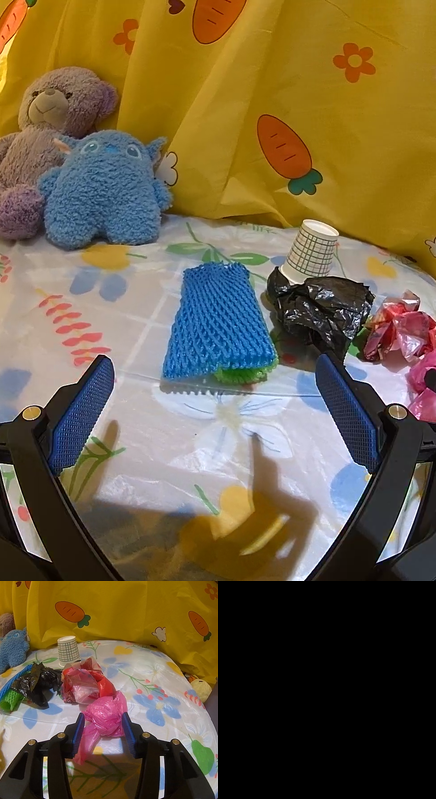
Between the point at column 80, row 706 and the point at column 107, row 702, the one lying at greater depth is the point at column 80, row 706.
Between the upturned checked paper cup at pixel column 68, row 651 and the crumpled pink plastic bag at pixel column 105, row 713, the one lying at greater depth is the upturned checked paper cup.
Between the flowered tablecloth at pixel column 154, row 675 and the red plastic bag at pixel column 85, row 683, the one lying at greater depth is the flowered tablecloth.
